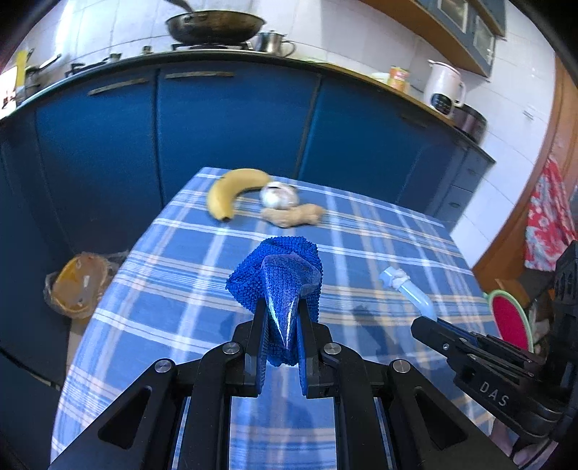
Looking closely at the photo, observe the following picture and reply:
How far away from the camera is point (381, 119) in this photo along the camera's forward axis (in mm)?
544

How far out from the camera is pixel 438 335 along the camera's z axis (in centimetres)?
12.1

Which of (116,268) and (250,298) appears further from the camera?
(116,268)

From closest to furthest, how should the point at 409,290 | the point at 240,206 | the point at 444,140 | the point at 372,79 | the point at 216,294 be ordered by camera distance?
the point at 409,290 < the point at 216,294 < the point at 240,206 < the point at 372,79 < the point at 444,140

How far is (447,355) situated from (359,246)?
0.21m

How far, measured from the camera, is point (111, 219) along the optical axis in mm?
502

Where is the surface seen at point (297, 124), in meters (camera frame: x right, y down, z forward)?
(0.034, -0.312, 0.505)

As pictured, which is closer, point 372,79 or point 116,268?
point 372,79

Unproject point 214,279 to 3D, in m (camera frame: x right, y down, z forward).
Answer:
(-0.072, 0.034, 0.222)

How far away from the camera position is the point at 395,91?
1.550ft

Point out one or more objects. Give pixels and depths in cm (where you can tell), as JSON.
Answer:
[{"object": "blue knitted cloth", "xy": [278, 274], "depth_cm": 11.7}, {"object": "ginger root", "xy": [292, 214], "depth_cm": 30.2}, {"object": "banana", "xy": [231, 191], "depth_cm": 31.4}, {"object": "wok", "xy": [213, 25]}, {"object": "garlic bulb", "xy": [280, 195], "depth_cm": 31.4}, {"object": "kettle", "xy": [444, 86]}]

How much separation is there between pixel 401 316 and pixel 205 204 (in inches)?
12.10

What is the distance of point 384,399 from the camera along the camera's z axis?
61mm

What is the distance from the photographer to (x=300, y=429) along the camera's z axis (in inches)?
5.06

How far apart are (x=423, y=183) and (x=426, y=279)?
72.3 cm

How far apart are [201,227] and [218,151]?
1.014 feet

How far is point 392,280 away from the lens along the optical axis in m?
0.17

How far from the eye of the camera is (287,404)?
144 millimetres
